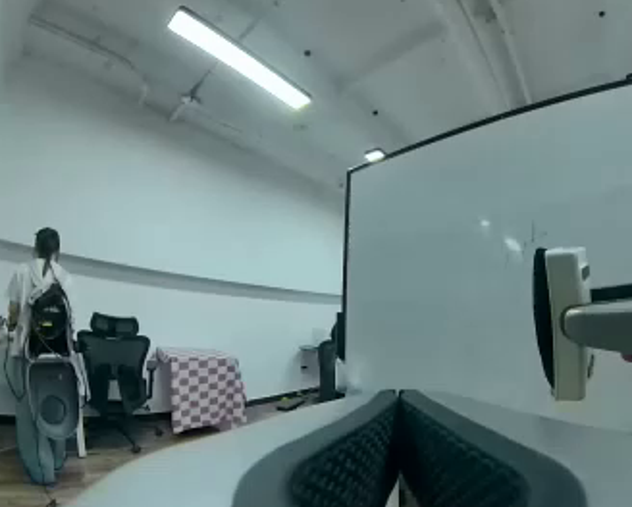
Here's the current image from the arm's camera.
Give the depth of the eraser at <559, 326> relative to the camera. 0.15 meters.
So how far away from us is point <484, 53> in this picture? 1.96 meters.
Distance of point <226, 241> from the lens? 3.40 meters.
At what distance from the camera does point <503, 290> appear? 0.64 meters.
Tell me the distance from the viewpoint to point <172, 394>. 2.50 meters.
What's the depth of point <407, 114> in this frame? 3.05 meters.
